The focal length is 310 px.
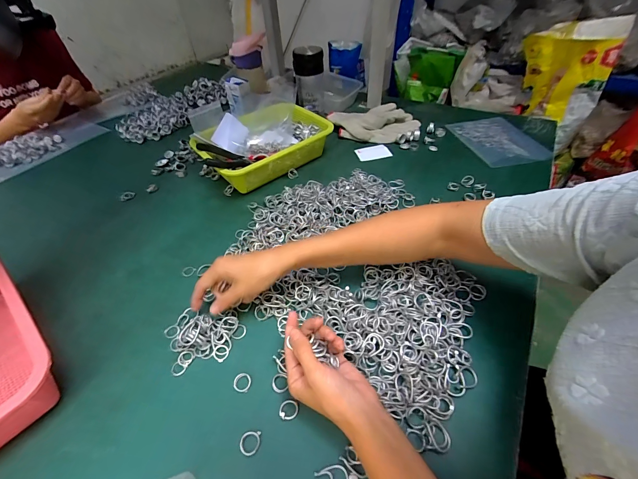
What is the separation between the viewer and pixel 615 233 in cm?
23.5

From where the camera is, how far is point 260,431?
0.329 m

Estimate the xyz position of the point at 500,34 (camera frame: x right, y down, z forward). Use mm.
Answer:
(918, -1035, 1542)

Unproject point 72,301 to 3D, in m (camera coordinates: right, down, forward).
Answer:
(-0.364, 0.092, 0.452)

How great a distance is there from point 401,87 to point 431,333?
1.686 m

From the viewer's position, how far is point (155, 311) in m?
0.437

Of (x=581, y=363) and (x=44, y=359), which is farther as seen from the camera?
(x=44, y=359)

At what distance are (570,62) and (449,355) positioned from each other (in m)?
1.556

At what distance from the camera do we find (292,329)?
33.1 centimetres

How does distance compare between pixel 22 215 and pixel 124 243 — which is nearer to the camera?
pixel 124 243

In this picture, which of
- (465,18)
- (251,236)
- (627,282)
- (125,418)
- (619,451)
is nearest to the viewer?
(619,451)

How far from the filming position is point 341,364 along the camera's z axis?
1.103ft

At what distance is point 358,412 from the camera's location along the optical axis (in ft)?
0.919

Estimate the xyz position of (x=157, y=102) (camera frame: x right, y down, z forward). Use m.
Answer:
(-0.491, -0.417, 0.930)

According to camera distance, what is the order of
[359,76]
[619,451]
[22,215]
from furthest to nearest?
[359,76] → [22,215] → [619,451]

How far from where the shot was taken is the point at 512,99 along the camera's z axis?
1.496 m

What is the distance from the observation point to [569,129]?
134.7cm

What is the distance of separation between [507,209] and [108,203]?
69.2 centimetres

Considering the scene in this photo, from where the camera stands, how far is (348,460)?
303 mm

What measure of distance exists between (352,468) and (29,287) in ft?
1.731

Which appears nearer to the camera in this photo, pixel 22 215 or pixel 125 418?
pixel 125 418

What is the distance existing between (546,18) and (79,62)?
243.8 centimetres

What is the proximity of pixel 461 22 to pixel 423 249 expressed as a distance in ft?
5.577
